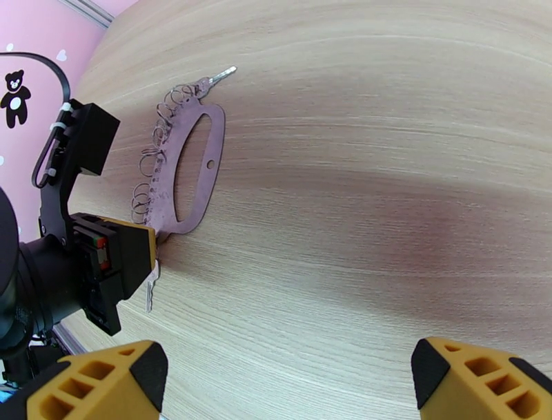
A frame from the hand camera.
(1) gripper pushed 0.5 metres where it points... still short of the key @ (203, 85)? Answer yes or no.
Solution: no
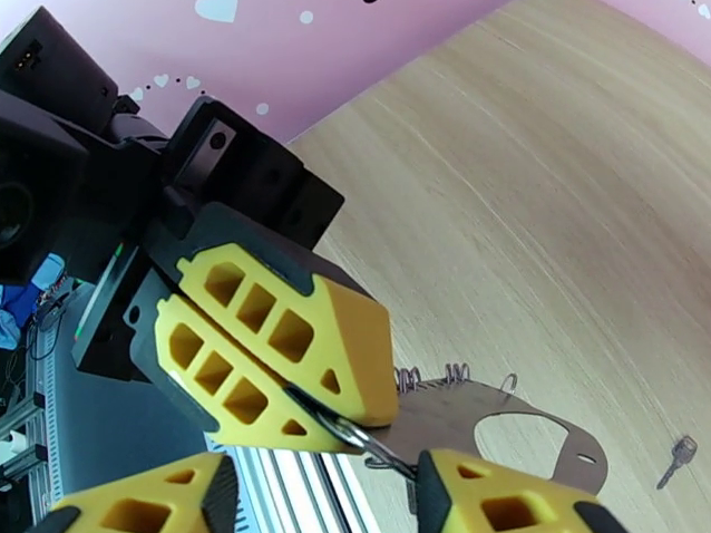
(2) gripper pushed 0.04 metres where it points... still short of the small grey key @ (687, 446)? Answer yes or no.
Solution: yes
